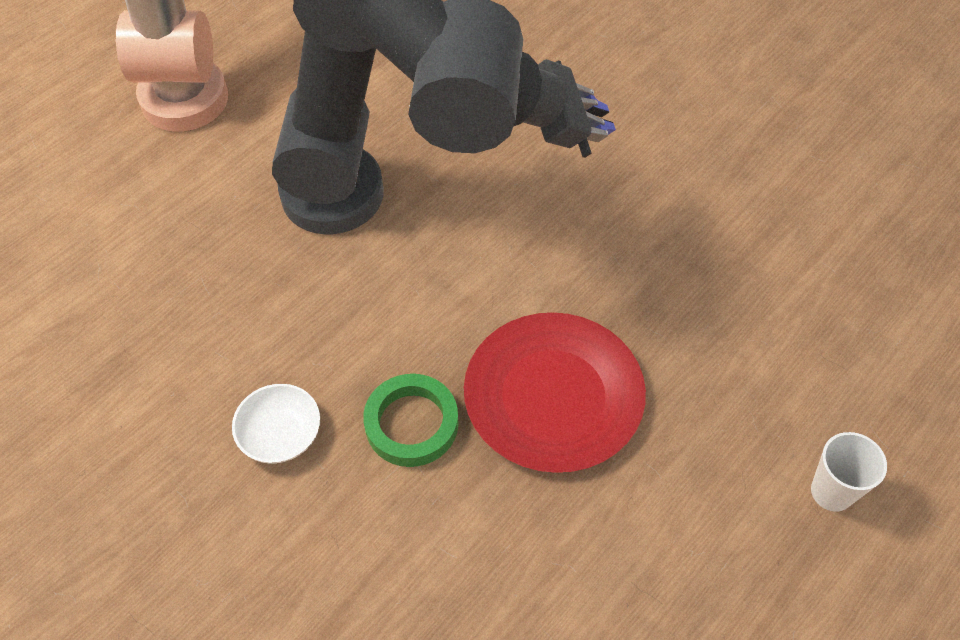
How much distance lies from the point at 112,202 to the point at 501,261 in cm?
53.9

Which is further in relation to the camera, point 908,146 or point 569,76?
point 908,146

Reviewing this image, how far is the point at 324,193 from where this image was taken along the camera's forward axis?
1277mm

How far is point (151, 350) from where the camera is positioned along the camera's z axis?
124.0cm

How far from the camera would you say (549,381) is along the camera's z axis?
3.958 feet

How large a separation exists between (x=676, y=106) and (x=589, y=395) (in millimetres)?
500

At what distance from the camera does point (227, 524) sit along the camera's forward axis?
3.666ft

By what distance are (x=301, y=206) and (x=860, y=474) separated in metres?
0.757

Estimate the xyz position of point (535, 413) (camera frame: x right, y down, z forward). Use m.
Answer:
(0.065, 0.110, 1.184)

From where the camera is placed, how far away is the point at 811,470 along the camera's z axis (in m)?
1.145

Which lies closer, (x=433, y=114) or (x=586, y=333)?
(x=433, y=114)

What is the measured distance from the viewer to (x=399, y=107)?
145.9cm

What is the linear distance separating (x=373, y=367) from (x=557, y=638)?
1.276 feet

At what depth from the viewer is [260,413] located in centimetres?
118.5

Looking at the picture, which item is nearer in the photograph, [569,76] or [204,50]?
[569,76]

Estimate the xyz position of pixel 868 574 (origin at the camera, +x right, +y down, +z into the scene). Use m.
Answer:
(0.418, 0.274, 1.079)

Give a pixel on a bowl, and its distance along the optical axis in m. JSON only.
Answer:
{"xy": [276, 423], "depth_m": 1.180}

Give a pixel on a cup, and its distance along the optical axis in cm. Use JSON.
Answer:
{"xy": [848, 467], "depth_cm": 111.8}

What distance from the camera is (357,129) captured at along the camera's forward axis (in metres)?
1.256
